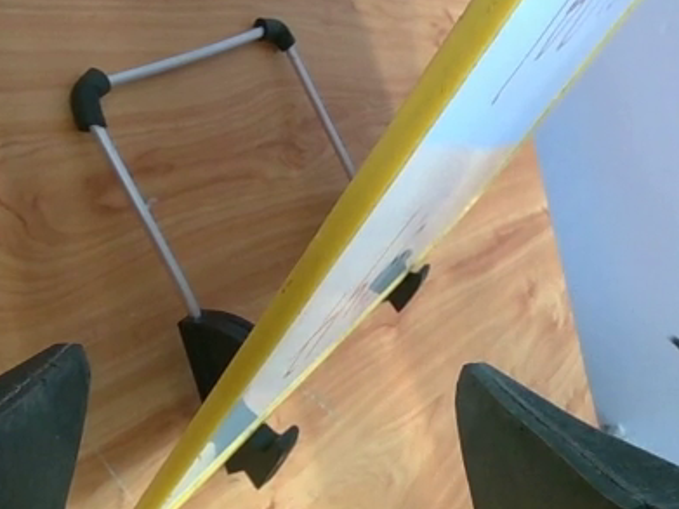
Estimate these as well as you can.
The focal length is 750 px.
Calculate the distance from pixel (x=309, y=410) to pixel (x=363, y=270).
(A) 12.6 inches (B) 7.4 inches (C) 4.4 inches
B
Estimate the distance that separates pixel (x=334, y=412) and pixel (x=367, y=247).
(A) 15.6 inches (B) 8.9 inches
B
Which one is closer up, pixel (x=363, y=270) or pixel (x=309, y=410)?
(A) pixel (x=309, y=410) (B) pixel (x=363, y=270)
B
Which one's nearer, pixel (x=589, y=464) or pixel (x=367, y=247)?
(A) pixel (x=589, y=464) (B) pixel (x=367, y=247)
A
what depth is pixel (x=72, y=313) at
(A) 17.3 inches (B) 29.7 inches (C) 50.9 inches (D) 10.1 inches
D
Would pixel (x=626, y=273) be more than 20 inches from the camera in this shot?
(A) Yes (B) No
A
